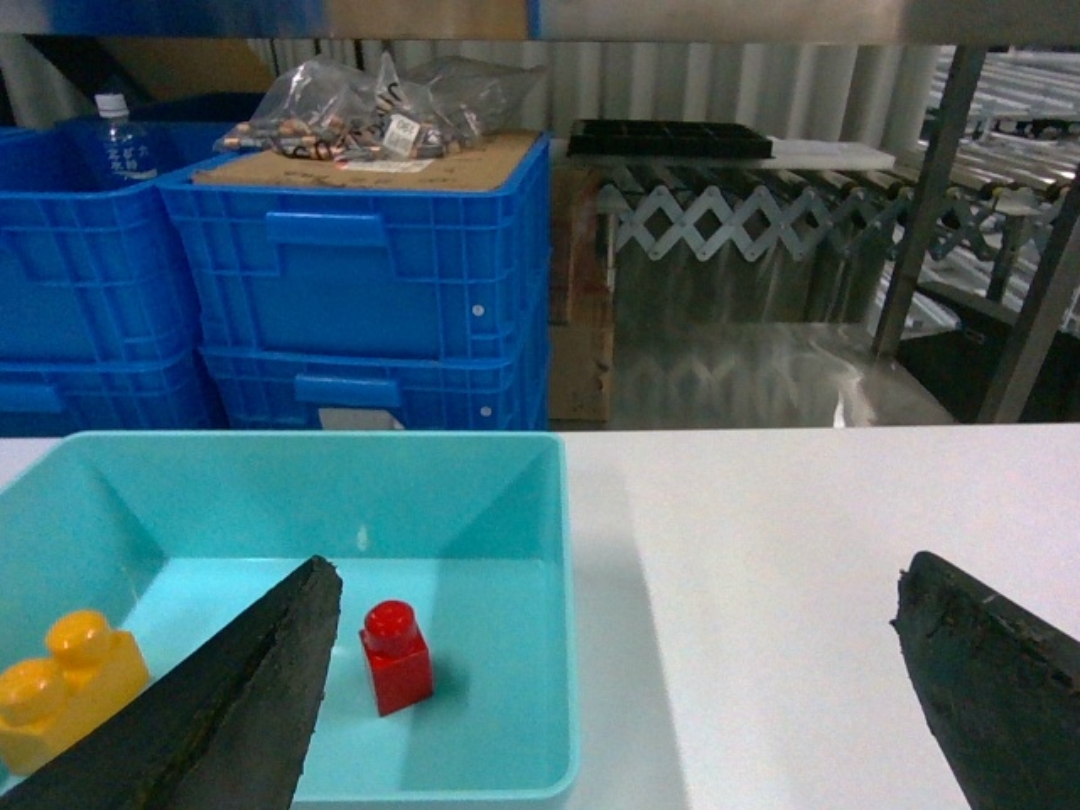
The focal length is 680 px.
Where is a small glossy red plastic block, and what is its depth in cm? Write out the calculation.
Pixel: (395, 648)
Edge pixels: (368, 662), (427, 648)
Size in the image = sqrt((427 - 368)^2 + (662 - 648)^2) = 61 px
True size: about 3.1 cm
Distance = focal length * true size / size in the image = 680 * 3.1 / 61 = 34.6 cm
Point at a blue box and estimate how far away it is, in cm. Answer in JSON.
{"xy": [309, 270], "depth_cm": 61.9}
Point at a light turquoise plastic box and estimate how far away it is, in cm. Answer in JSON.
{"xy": [159, 530], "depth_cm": 46.3}
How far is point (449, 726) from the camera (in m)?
0.363
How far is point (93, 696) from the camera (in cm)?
33.8
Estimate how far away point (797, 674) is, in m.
0.402
